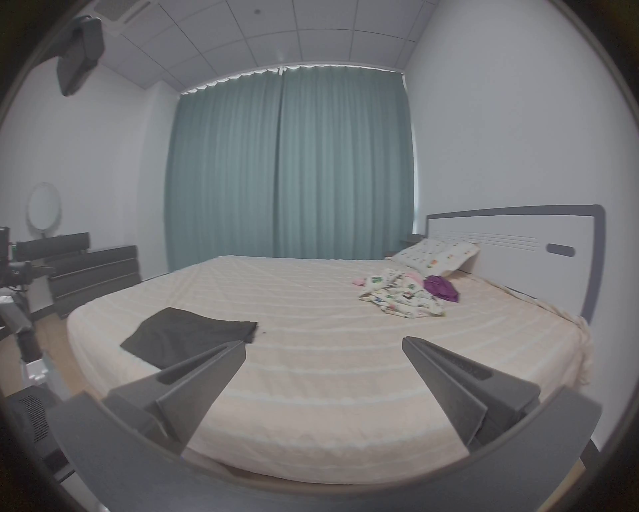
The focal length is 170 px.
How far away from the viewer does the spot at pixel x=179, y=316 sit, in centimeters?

~40.9 cm

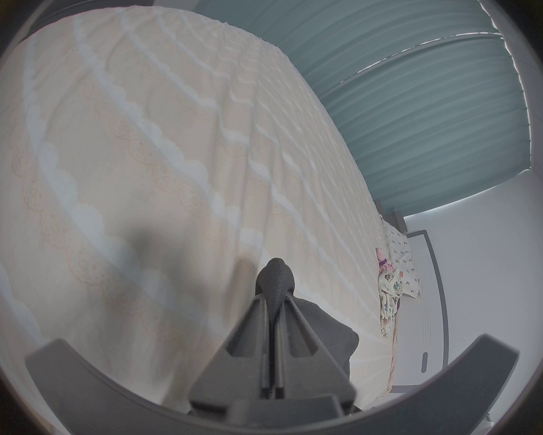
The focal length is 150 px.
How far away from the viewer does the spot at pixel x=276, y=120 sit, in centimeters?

~24.8 cm

